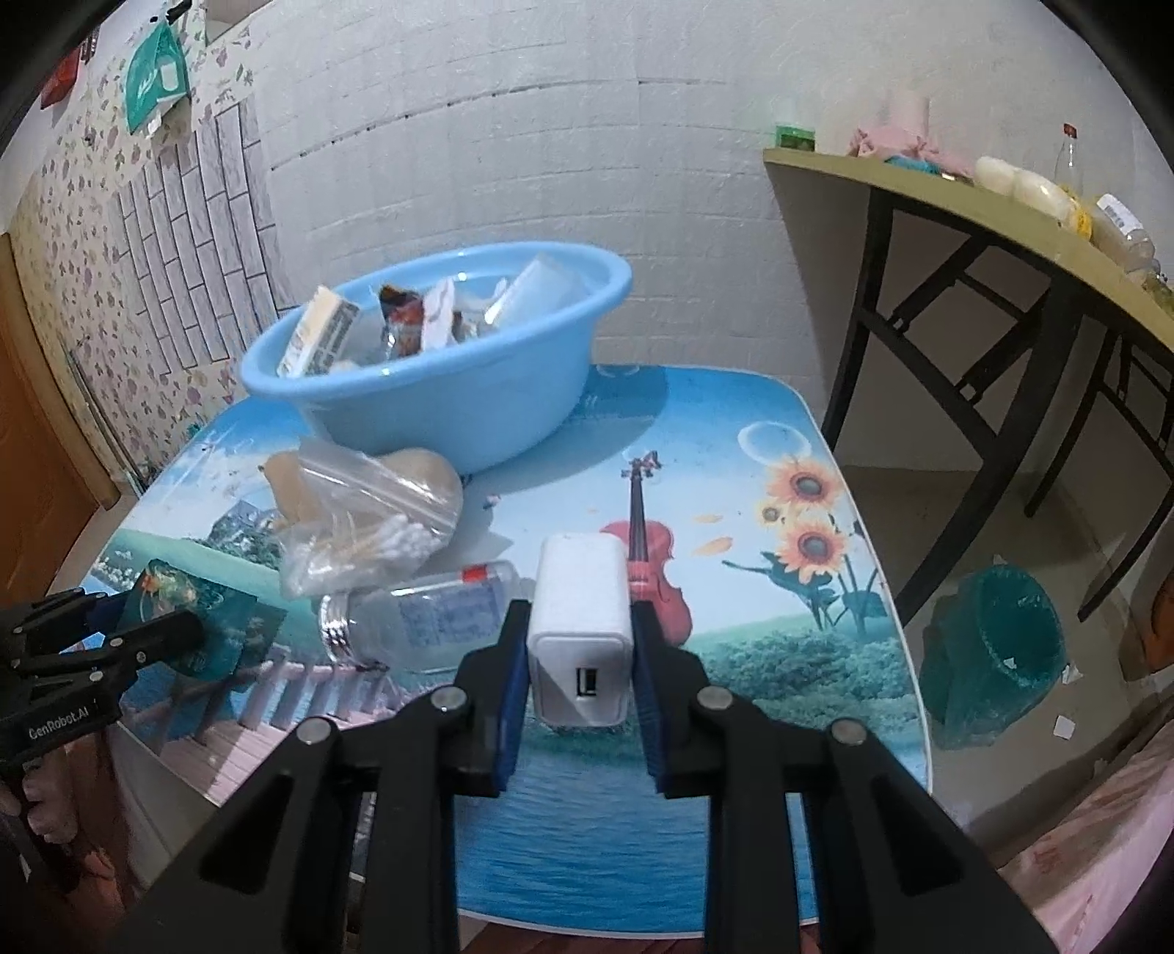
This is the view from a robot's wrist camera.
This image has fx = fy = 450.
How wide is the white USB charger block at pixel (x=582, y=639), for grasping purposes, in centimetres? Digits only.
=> 2.5
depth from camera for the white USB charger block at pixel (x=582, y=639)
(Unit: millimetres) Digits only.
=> 103
